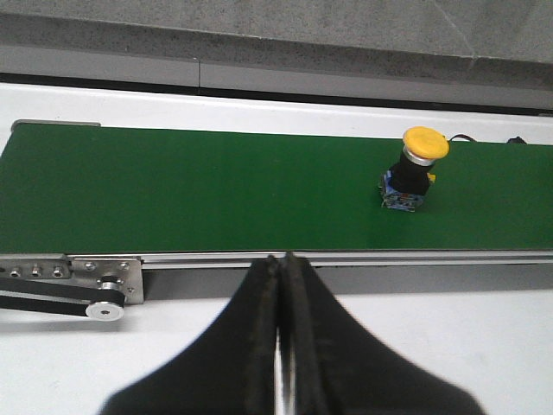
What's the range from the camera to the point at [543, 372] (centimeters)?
around 37.6 centimeters

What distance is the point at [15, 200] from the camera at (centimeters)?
around 34.1 centimeters

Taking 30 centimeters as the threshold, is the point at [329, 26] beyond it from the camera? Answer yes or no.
yes

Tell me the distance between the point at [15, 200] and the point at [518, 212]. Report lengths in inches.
around 17.6 inches

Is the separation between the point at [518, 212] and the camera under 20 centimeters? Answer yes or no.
no

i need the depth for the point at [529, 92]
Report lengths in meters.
around 0.647 meters

